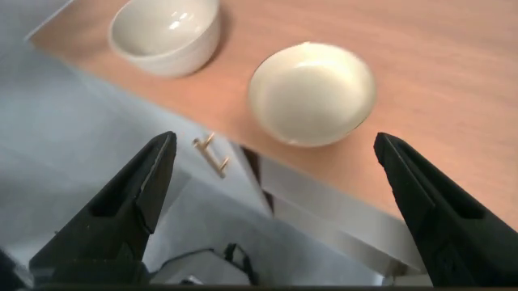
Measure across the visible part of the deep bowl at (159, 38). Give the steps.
Real size: about 13.5 cm
Edges: (109, 38), (219, 38)
Size in pixels = 219 - 109 = 110 px
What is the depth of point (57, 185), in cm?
67.9
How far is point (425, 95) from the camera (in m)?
0.281
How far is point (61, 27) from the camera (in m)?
0.435
